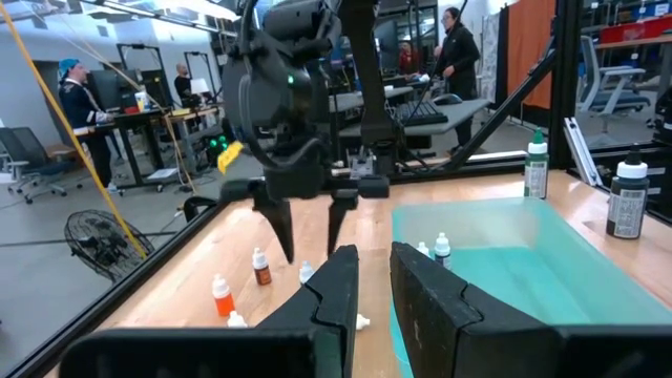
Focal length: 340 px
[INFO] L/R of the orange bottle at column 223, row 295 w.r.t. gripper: left
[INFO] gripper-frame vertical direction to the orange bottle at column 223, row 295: down
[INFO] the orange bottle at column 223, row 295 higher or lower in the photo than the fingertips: lower
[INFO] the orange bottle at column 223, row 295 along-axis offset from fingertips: 23cm
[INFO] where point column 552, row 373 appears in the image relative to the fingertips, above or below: below
